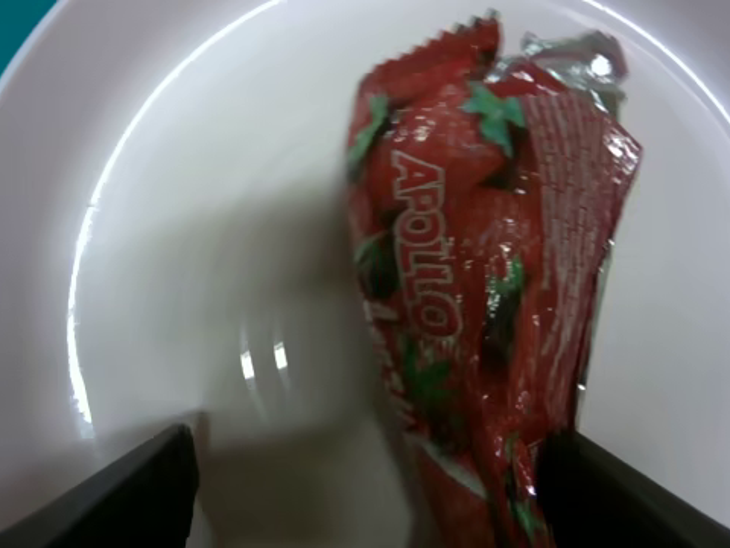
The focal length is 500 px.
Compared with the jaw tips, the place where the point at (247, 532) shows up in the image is lower.
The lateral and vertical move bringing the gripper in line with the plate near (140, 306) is 1.9 inches to the left and 0.9 inches up.
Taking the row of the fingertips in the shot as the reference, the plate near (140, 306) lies above it.
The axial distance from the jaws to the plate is 0.7 inches.
